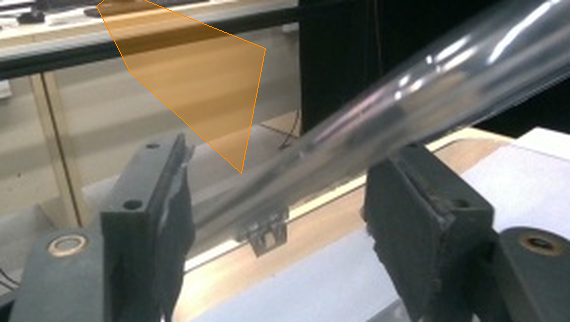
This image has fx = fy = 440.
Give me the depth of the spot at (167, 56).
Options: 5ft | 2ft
5ft

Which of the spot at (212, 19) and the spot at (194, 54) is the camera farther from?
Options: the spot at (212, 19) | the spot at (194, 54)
the spot at (194, 54)

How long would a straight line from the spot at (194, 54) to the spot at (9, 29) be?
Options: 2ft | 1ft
2ft

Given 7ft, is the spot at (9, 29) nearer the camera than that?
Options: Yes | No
Yes

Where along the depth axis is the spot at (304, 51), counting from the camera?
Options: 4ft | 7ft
4ft

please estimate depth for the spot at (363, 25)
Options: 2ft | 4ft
4ft

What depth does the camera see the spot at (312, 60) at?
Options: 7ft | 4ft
4ft

